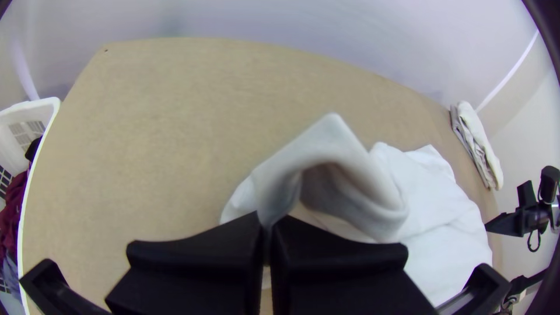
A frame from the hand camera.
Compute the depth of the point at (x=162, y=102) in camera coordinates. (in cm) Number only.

21.3

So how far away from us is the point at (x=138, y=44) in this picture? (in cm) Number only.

26.2

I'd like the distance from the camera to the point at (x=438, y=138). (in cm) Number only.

34.6

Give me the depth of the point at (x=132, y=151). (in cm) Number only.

17.7

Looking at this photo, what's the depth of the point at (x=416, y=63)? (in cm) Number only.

43.4

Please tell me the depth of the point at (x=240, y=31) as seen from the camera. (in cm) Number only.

37.3

